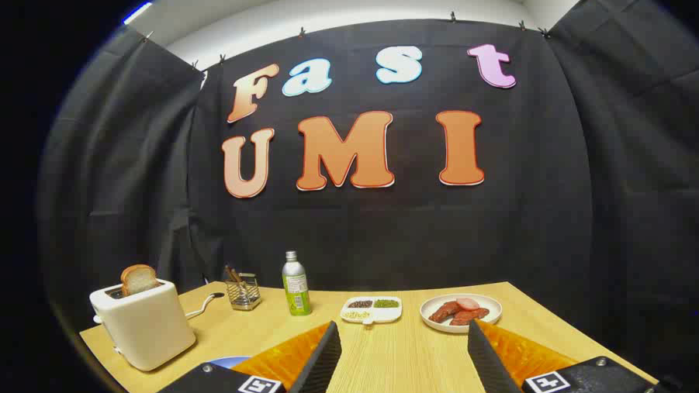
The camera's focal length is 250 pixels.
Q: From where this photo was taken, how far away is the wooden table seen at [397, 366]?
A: 34.4 cm
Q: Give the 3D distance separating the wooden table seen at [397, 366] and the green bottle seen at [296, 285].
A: 34.6 cm
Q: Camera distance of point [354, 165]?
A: 88.7 cm
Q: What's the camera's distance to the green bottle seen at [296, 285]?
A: 60.6 cm
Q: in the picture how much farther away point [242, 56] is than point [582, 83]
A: 58.6 cm
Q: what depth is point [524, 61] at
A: 72.3 cm
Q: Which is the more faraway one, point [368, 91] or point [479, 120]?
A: Point [368, 91]
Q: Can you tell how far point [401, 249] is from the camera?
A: 82.5 cm
